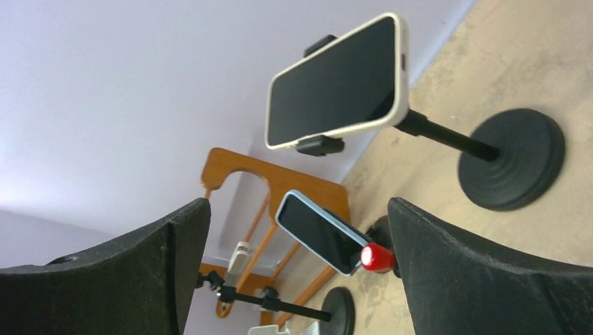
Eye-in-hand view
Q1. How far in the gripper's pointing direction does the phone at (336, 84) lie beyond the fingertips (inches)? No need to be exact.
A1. 4 inches

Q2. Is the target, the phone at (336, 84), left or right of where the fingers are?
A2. right

